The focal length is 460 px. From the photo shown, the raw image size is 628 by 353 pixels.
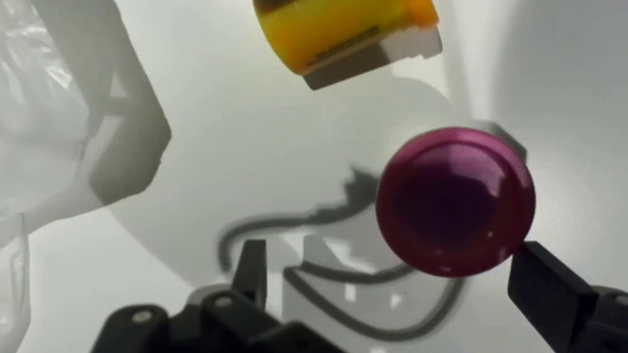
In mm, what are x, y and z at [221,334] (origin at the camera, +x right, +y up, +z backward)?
(-21, -37, -104)

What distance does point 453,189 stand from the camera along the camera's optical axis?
0.15 metres

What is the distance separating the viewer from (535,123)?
195mm

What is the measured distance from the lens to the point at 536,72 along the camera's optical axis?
7.53 inches

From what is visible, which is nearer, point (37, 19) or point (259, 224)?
point (37, 19)

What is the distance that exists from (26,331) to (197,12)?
202mm

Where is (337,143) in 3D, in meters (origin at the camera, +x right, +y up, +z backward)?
(0.010, 0.015, -0.209)

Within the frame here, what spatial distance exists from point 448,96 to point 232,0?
10.2 centimetres

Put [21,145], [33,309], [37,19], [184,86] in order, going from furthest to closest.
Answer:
[33,309], [184,86], [21,145], [37,19]

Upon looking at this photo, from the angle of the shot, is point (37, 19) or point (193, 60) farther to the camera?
point (193, 60)

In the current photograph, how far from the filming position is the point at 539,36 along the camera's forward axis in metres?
0.19

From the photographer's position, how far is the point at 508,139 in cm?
19.8

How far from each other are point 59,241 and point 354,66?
0.18 meters

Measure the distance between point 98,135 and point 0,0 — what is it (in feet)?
0.23

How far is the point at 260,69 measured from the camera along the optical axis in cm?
20.6

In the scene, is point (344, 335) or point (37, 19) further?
point (344, 335)

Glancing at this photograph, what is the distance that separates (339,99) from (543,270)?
0.11 metres

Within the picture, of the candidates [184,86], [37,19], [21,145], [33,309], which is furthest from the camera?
[33,309]

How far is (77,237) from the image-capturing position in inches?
9.34

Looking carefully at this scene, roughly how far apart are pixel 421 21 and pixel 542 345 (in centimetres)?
16.0

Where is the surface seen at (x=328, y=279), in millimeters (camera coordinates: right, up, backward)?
(7, -51, -223)

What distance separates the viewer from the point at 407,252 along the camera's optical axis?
15.9 cm

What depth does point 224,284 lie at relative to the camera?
231 mm
